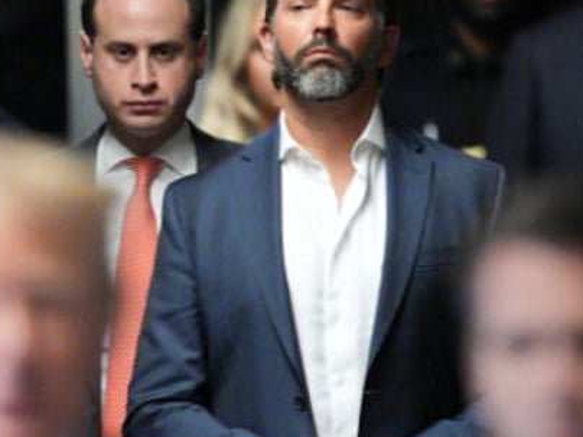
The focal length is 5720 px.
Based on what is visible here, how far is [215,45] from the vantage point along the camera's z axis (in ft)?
50.1

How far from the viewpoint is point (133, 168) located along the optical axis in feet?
39.3

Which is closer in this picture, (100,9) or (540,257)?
(540,257)

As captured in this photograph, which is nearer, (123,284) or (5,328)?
(5,328)

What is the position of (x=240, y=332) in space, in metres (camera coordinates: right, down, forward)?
(-0.10, 0.22, 10.83)

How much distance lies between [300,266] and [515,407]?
5.18m

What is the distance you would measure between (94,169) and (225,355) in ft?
2.92

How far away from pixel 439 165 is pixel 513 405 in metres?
5.46

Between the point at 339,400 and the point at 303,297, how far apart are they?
22 centimetres

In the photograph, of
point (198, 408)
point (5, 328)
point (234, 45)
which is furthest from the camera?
point (234, 45)

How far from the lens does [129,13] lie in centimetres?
1205

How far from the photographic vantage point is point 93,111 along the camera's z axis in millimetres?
15787

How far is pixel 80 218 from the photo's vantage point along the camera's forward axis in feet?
19.1

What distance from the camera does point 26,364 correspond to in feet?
18.7

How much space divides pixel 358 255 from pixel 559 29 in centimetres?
304

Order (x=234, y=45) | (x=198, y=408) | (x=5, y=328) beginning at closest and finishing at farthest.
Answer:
1. (x=5, y=328)
2. (x=198, y=408)
3. (x=234, y=45)

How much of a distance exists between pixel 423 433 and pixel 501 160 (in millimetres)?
3018

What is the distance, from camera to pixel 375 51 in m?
11.2

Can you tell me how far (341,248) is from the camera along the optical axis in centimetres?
1096

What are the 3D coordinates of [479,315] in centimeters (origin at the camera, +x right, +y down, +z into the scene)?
(19, 10, 583)

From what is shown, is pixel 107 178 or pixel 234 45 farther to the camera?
pixel 234 45

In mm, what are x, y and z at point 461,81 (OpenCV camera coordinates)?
(430, -347, 14480)

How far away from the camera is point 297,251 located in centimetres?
1095
